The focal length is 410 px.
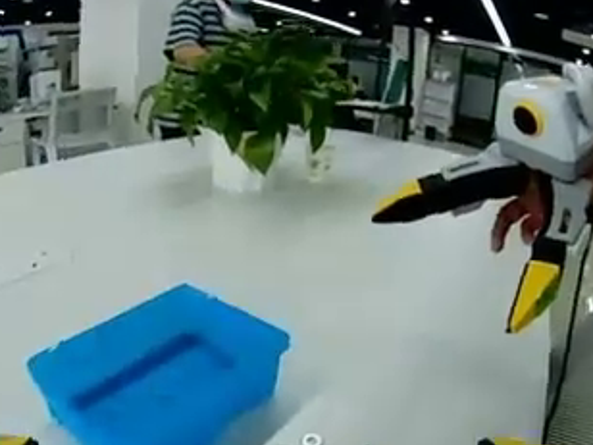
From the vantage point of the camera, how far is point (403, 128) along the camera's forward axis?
2.101 metres

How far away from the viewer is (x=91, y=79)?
3128 millimetres

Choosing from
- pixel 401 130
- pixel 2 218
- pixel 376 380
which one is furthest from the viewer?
pixel 401 130

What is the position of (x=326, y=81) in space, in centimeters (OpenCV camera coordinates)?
(5.9, -26.4, 73.4)

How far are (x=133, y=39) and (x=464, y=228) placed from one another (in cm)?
295.8

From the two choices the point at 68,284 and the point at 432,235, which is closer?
the point at 68,284

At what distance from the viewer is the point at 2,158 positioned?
2022 millimetres

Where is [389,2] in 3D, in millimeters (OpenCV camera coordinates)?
(480, -1092, 1780)

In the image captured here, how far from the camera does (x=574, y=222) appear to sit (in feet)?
0.813

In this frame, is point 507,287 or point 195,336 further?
point 507,287

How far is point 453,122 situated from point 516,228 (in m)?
5.749

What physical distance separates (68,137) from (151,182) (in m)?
1.909

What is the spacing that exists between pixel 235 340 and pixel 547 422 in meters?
0.300

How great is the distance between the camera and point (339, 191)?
0.891m

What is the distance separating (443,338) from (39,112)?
2646 mm

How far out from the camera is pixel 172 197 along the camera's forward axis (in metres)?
0.756

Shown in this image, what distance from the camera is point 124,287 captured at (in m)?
0.434

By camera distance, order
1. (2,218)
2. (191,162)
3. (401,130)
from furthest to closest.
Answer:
(401,130), (191,162), (2,218)

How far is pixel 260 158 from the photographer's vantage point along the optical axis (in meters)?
0.716

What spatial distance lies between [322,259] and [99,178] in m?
0.582

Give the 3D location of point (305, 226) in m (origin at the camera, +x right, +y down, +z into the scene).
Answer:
(0.014, 0.006, 0.670)

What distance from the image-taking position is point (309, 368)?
13.56 inches

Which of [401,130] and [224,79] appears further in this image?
[401,130]
